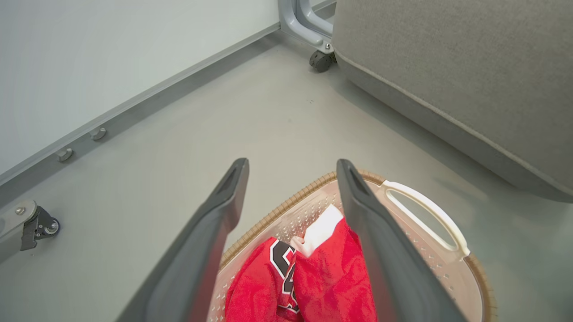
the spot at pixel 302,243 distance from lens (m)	0.290
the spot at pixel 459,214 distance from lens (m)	0.380
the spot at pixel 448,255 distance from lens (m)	0.240
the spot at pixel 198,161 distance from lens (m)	0.470
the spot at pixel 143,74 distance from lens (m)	0.465
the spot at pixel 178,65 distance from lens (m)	0.507
